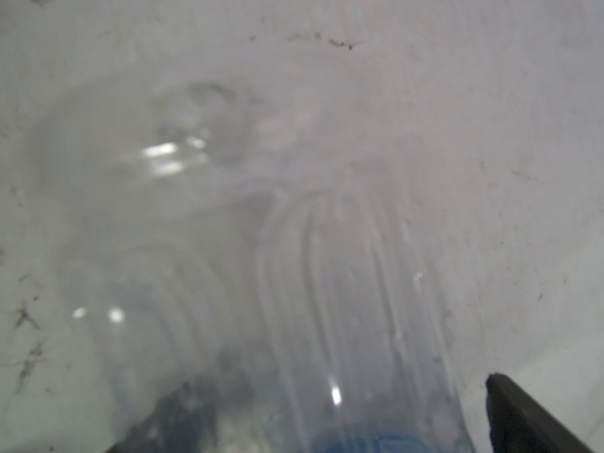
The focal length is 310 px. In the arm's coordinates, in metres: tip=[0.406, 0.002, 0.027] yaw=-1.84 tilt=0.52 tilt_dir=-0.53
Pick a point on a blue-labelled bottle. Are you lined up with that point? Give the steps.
Blue-labelled bottle: at (288, 321)
Spot straight below the gripper: (334, 374)
Gap right in the image ≈ -0.015 m
Gap up in the image ≈ 0.018 m
Image right, in the arm's axes = (cos(yaw), sin(yaw)) = (cos(-1.84), sin(-1.84)) = (-0.266, -0.964)
Image up, in the arm's axes = (-sin(yaw), cos(yaw)) = (0.964, -0.266)
Move = gap right · image right + gap up · image up = -0.015 · (-0.266, -0.964) + 0.018 · (0.964, -0.266) = (0.021, 0.010) m
New position = tip + move = (0.406, 0.002) + (0.021, 0.010) = (0.427, 0.012) m
Distance to move = √(0.021² + 0.010²) = 0.023 m
Lined up (within 0.02 m)? 0.023 ≥ 0.02, so no
